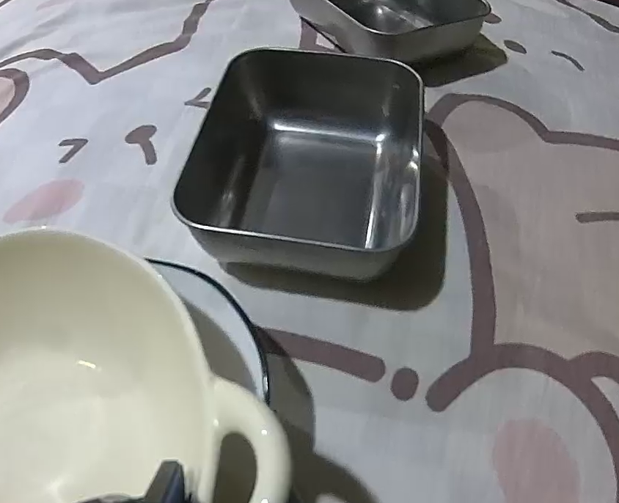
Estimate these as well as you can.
The camera sees point (37, 88) at a depth of 372 mm.
Of point (406, 428) and point (126, 434), the camera is closer to point (126, 434).
The range from the camera to point (97, 114) is 345 mm.
The distance from point (406, 428) to point (37, 88) is 353 mm.
The camera sees point (526, 429) at a depth of 220 mm.
